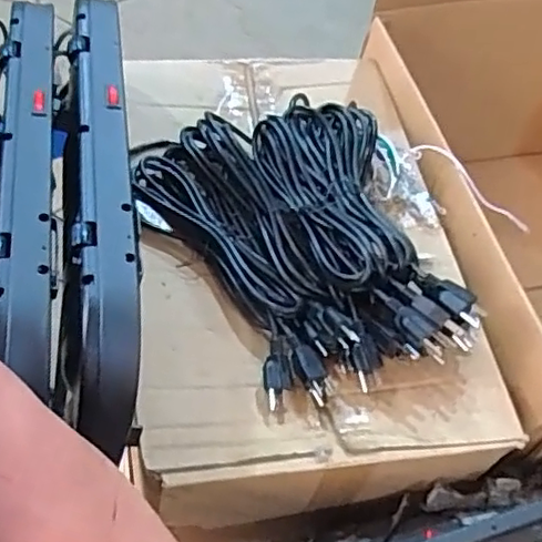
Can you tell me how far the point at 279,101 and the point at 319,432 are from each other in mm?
450

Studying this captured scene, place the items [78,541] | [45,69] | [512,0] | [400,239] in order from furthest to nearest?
[512,0]
[400,239]
[45,69]
[78,541]

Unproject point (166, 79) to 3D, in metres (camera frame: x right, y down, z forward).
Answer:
(-0.129, -0.236, 0.851)

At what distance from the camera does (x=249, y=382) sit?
64.3 cm

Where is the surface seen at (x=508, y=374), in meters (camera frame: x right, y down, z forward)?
(0.228, 0.100, 0.688)

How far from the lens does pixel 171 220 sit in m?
0.71

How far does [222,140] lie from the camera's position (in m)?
0.77

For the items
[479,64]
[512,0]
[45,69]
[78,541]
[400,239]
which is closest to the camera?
[78,541]

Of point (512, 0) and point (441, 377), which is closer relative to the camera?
point (441, 377)

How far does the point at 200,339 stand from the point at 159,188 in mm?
176

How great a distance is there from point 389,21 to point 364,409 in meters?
0.57

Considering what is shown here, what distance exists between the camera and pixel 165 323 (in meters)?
0.66

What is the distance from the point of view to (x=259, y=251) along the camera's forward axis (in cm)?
70.8

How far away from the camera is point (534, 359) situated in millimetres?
656

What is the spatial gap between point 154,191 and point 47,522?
0.41m

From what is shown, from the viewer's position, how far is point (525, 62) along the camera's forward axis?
3.566 ft

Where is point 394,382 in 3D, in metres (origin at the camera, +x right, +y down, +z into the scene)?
(0.116, 0.107, 0.667)

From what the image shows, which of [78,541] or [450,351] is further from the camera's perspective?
[450,351]

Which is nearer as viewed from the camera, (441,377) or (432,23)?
(441,377)

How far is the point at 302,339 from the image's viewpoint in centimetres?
66.5

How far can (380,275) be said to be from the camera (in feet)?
2.19

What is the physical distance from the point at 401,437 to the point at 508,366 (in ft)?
0.46

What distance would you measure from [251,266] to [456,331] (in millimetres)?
204
